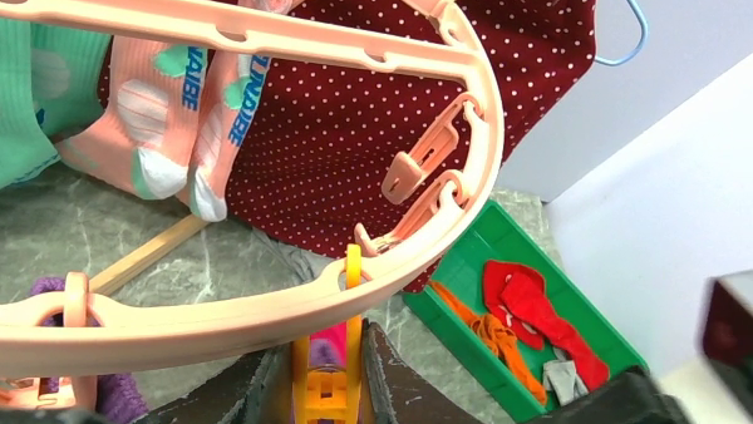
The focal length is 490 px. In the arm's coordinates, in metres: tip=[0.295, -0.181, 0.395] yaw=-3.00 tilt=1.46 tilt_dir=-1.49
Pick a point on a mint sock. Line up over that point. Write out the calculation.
Mint sock: at (4, 147)
Where the gripper would land: (330, 331)
Error right in the picture ≈ -0.175 m
Error up in the picture ≈ 0.222 m
Picture right, in the arm's axes = (cos(yaw), sin(yaw)) = (cos(-3.00), sin(-3.00)) = (-0.990, -0.141)
Picture up, in the arm's axes = (-sin(yaw), cos(yaw)) = (0.141, -0.990)
Move = error right * picture right + error up * picture up = -0.175 * (-0.990, -0.141) + 0.222 * (0.141, -0.990) = (0.205, -0.195) m
Target = tip + move = (0.295, -0.181) + (0.205, -0.195) = (0.500, -0.376) m
Distance to move = sqrt(0.205^2 + (-0.195)^2) = 0.283 m
Lined up before the move (within 0.02 m)? 0.283 >= 0.02, so no
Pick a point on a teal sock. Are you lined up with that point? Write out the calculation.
Teal sock: at (68, 55)
Where the gripper would land: (330, 331)
Error right in the picture ≈ -0.149 m
Error up in the picture ≈ 0.281 m
Picture right, in the arm's axes = (cos(yaw), sin(yaw)) = (cos(-3.00), sin(-3.00)) = (-0.990, -0.141)
Picture up, in the arm's axes = (-sin(yaw), cos(yaw)) = (0.141, -0.990)
Move = error right * picture right + error up * picture up = -0.149 * (-0.990, -0.141) + 0.281 * (0.141, -0.990) = (0.187, -0.257) m
Target = tip + move = (0.295, -0.181) + (0.187, -0.257) = (0.482, -0.438) m
Distance to move = sqrt(0.187^2 + (-0.257)^2) = 0.318 m
Lined up (within 0.02 m)? 0.318 >= 0.02, so no
